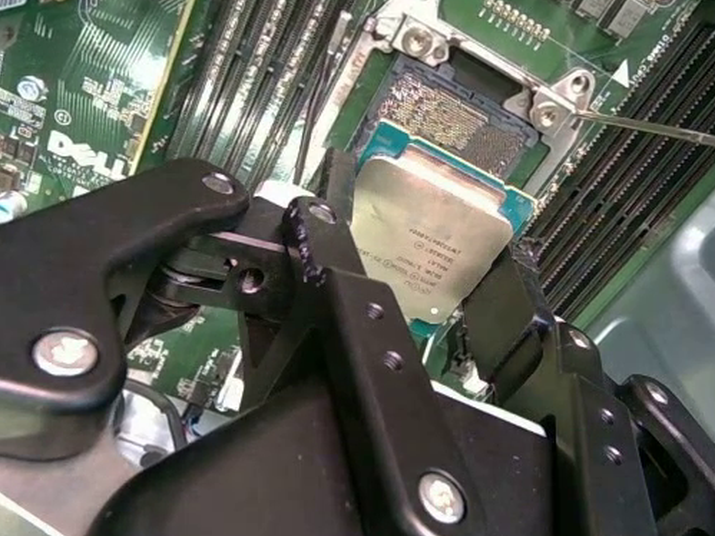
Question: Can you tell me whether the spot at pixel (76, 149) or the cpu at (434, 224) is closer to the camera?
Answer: the cpu at (434, 224)

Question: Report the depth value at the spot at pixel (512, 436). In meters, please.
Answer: 0.089 meters

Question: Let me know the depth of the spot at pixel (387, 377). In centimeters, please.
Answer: 7.6 centimeters

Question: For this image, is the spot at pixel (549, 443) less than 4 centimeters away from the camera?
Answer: no

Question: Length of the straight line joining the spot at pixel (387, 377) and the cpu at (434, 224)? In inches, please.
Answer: 2.9 inches

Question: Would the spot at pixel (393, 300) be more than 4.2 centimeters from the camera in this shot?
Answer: yes

